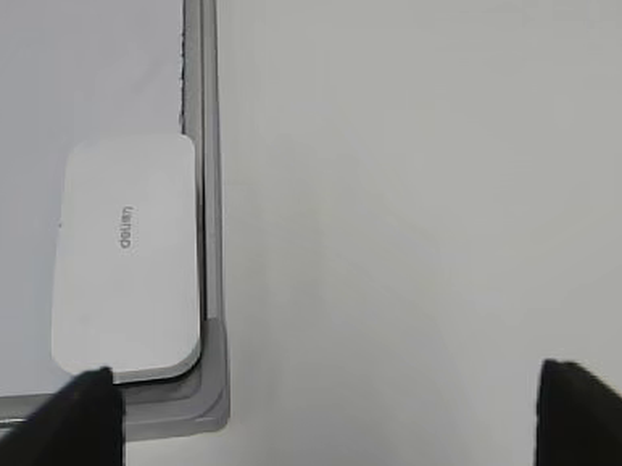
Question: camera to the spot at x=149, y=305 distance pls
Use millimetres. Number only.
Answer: 329

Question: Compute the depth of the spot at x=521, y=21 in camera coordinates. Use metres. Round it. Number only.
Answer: 0.51

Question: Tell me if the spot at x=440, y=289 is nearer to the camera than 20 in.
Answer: yes

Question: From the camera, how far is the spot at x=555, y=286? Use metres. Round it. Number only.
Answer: 0.38

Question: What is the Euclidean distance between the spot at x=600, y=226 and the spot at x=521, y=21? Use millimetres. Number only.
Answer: 166

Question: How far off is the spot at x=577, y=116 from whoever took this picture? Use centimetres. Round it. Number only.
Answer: 45

